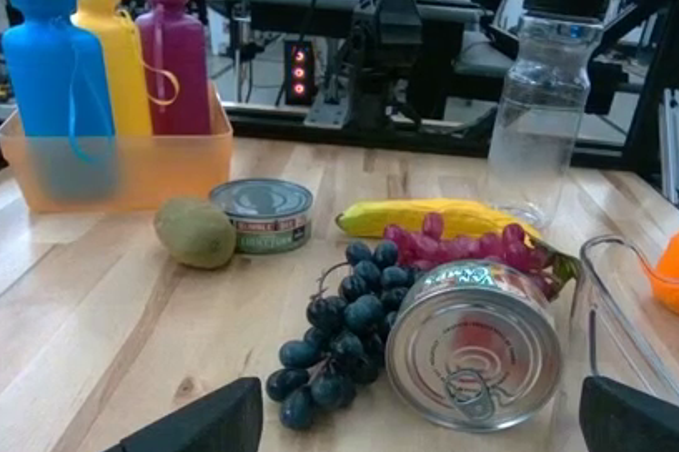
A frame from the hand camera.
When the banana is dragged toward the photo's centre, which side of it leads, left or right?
Left

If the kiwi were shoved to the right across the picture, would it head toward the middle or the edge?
The middle

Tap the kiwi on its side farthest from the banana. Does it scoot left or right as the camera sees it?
Right

